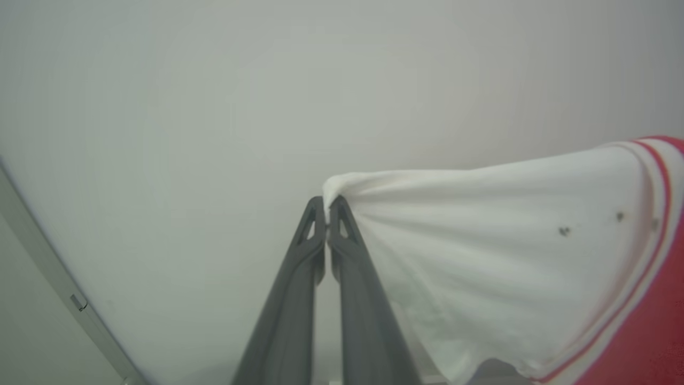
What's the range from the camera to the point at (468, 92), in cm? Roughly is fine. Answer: 32 cm
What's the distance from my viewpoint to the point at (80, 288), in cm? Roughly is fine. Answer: 42 cm
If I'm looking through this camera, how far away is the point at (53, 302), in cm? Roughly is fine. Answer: 38 cm
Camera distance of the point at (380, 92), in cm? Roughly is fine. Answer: 32 cm
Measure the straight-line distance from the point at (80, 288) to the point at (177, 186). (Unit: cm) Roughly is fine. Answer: 25 cm
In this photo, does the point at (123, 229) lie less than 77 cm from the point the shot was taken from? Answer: yes
